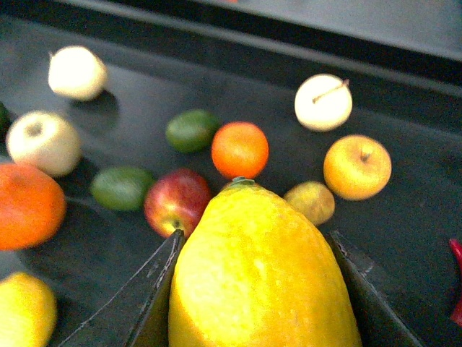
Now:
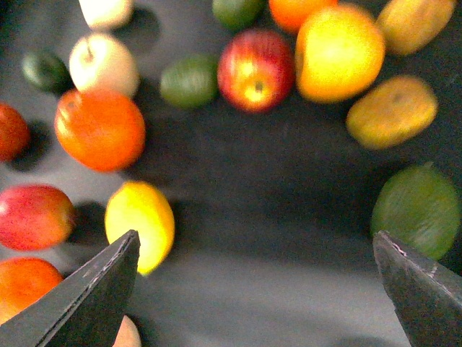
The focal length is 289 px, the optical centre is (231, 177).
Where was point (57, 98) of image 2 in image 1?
out of view
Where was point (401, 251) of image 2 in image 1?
on the gripper
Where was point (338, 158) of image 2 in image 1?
hidden
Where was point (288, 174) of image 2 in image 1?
hidden
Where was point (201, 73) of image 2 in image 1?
[133, 187]
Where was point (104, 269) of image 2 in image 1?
on the gripper
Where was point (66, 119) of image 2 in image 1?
out of view
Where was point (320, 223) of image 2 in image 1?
out of view
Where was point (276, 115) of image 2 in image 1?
hidden
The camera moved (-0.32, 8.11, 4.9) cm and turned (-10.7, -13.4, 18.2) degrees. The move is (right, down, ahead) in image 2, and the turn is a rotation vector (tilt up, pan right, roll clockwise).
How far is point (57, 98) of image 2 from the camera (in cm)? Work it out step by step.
Same point in image 1: out of view, so can't triangulate
Depth by eye ≈ 42.6 cm
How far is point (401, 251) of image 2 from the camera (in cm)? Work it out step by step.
Same point in image 1: it moves with the camera, so can't triangulate
Depth by eye ≈ 8.6 cm
